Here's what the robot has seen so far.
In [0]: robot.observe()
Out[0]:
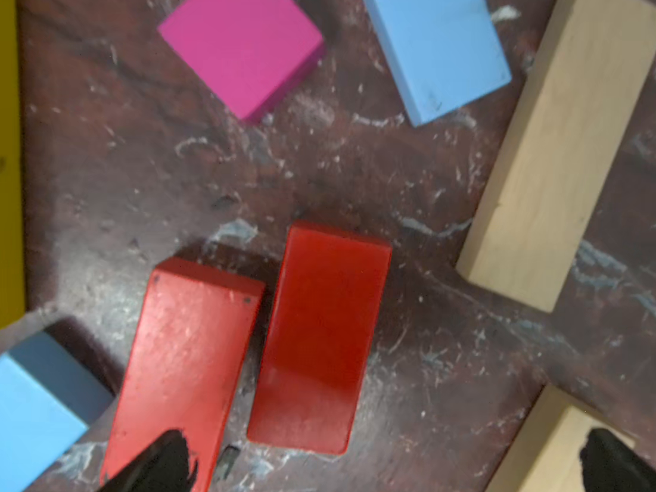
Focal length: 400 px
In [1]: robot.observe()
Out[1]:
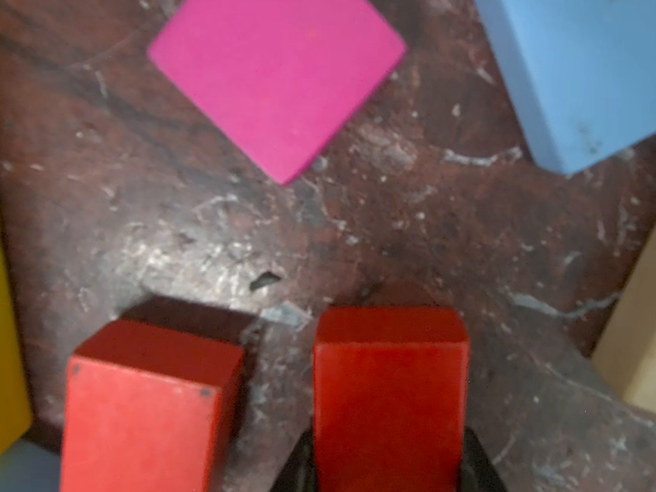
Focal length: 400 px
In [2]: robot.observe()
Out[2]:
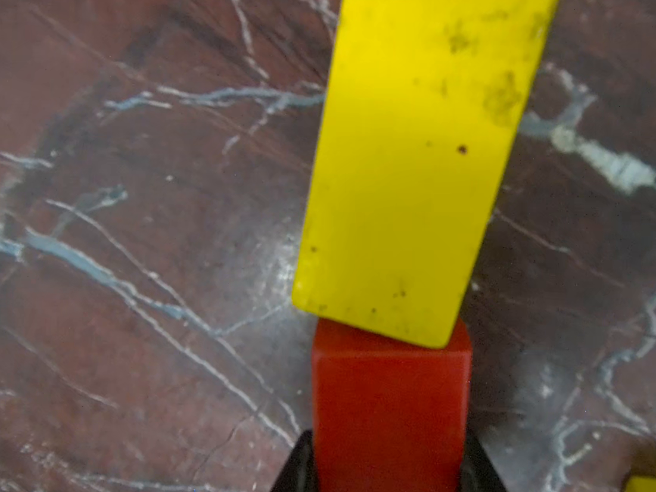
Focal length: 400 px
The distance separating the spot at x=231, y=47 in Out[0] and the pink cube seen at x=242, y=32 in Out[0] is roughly 0.2 inches.
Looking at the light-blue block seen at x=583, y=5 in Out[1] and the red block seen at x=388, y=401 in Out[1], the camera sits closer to the light-blue block.
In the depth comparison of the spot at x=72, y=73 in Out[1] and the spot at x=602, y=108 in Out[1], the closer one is the spot at x=602, y=108 in Out[1].
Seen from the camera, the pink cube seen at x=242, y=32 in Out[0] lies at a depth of 4.1 inches.
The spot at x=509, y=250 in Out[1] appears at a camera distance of 3.2 inches.
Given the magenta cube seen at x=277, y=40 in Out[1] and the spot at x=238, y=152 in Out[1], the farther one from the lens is the spot at x=238, y=152 in Out[1].
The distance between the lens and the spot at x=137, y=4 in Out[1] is 3.1 inches.
